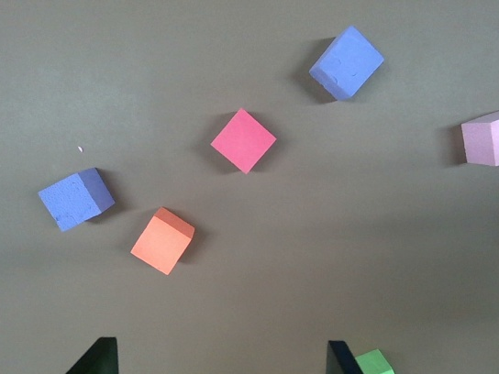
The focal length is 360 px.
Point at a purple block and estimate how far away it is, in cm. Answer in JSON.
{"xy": [350, 59], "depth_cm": 42.9}
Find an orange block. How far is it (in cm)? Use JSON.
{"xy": [165, 238], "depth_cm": 47.8}
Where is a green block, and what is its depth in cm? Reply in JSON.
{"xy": [373, 364], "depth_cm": 57.2}
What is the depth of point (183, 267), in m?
0.552
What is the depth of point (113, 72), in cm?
47.8
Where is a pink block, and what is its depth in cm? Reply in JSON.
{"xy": [243, 141], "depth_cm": 44.9}
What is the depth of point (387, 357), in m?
0.607
